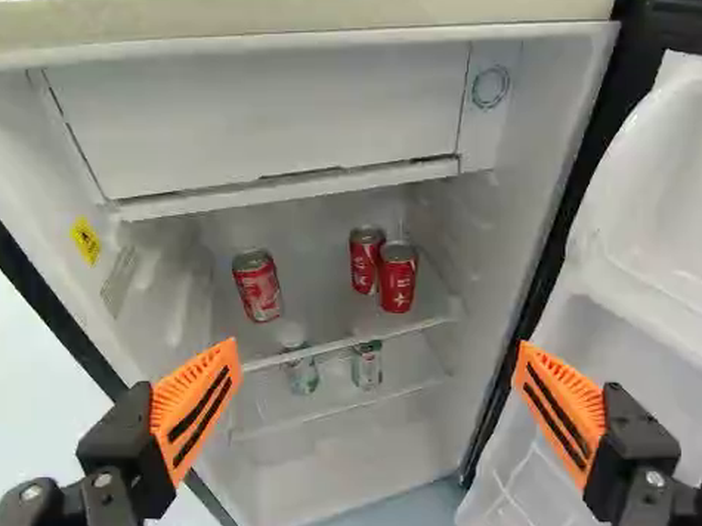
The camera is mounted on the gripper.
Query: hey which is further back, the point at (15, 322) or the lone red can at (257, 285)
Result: My answer is the point at (15, 322).
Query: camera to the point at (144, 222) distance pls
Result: Approximately 0.413m.
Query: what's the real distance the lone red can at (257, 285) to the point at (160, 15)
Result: The distance is about 0.359m.
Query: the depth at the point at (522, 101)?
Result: Looks like 0.331m.
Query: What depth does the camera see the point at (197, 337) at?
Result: It's 0.513m away.
